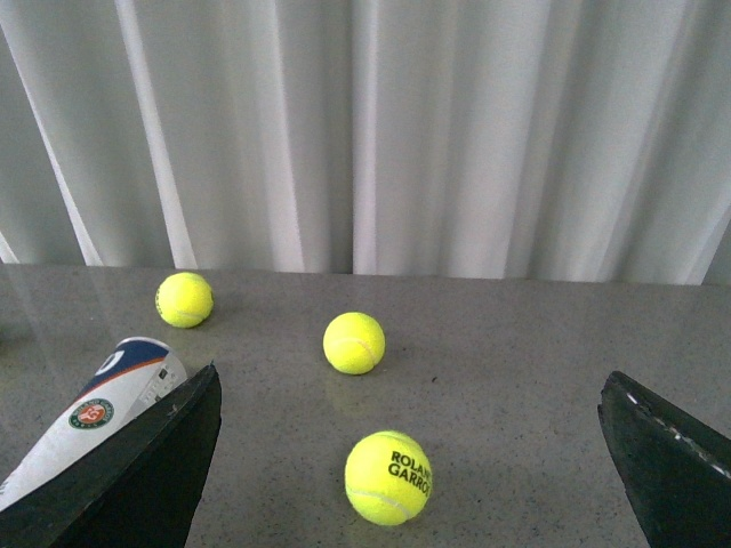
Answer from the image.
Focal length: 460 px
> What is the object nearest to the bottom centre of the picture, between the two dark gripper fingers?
A tennis ball
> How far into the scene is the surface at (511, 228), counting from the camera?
About 26.2 in from the camera.
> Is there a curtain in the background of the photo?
Yes, there is.
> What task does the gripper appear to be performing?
The gripper appears to be approaching items on a table in order to pick one up.
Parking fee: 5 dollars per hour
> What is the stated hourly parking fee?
5 dollars
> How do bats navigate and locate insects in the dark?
Many bats use echolocation, emitting high-pitched sounds and listening for the returning echoes.
